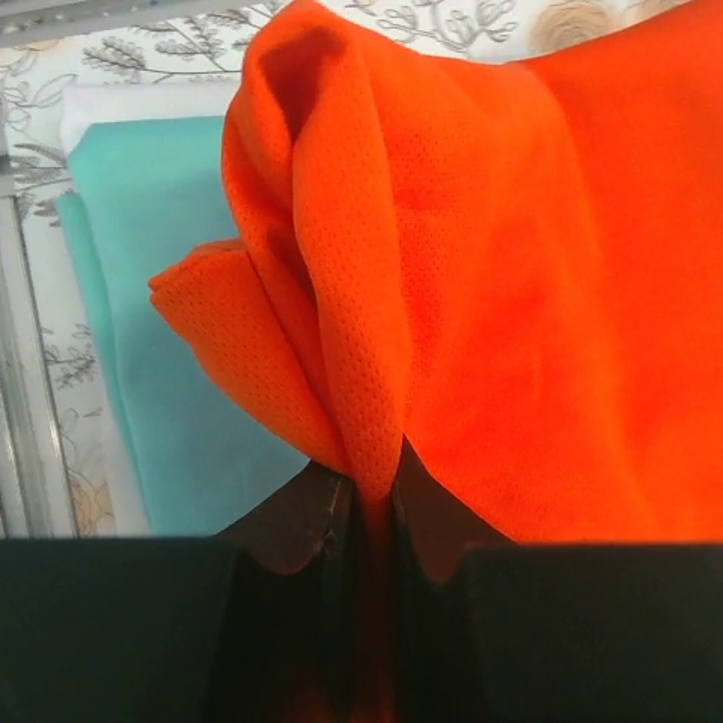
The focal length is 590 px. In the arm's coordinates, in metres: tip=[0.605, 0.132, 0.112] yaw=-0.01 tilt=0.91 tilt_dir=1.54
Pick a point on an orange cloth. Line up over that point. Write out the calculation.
Orange cloth: pixel (565, 270)
Spot straight below the gripper: (369, 438)
Offset right in the picture ≈ 0.060 m
Offset up in the picture ≈ 0.049 m
Picture right, in the arm's axes = (cos(yaw), sin(yaw)) = (cos(-0.01), sin(-0.01)) = (1.000, -0.010)
Picture up, in the arm's axes = (-sin(yaw), cos(yaw)) = (0.010, 1.000)
Move = offset right × picture right + offset up × picture up = 0.060 × (1.000, -0.010) + 0.049 × (0.010, 1.000) = (0.060, 0.048) m
Goal = tip + move = (0.605, 0.132) + (0.060, 0.048) = (0.665, 0.180) m
Distance to move = √(0.060² + 0.048²) = 0.077 m
Lined up to begin with (within 0.02 m)? 0.077 ≥ 0.02, so no
